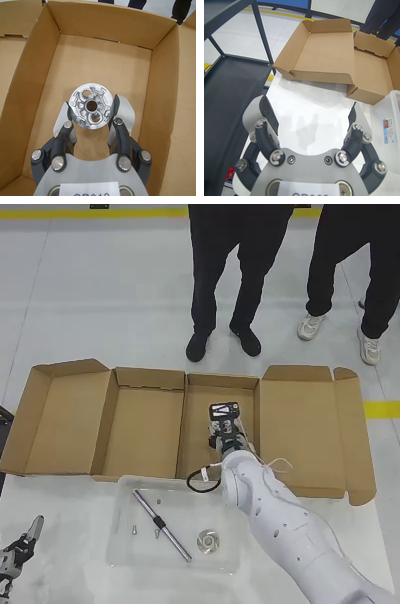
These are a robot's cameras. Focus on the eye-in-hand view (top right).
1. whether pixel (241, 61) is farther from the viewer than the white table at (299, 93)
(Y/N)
Y
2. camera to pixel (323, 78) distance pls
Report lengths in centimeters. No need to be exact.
Looks like 25 centimeters.
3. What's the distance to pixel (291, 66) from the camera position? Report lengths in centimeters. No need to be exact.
Around 33 centimeters.
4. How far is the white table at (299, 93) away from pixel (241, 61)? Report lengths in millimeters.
They're about 495 millimeters apart.
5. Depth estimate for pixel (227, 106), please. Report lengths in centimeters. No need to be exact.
I'd say 44 centimeters.
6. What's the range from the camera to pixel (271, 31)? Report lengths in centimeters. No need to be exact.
Somewhere near 140 centimeters.
